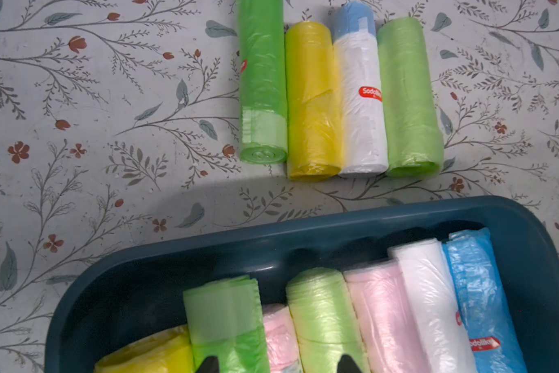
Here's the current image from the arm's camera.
Given the dark teal storage box at (122, 302) and the pale green roll at (317, 294), the object more distant from the gripper's fingertips is the dark teal storage box.
If the dark teal storage box at (122, 302) were picked up and set down at the yellow roll at (314, 161), it would have traveled across the image to the right.
In this shot, the vertical image direction of the dark teal storage box at (122, 302) with respect to the yellow roll at (314, 161) is down.
